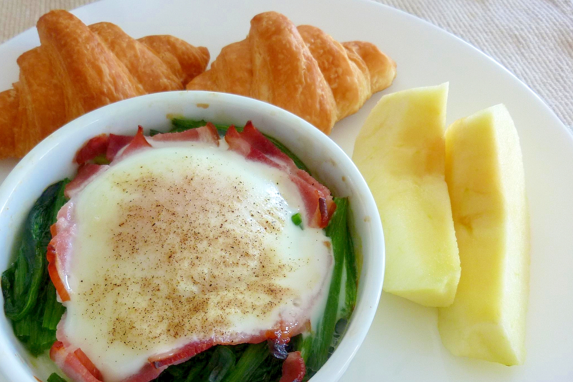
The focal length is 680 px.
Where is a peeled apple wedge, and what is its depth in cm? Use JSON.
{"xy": [488, 238], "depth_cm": 18.4}
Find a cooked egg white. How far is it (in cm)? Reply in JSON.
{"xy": [187, 257], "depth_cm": 16.1}
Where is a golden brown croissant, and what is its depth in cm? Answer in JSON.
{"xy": [76, 81], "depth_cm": 21.1}
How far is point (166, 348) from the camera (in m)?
0.155
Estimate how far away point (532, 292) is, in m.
0.190
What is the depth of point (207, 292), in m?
0.159
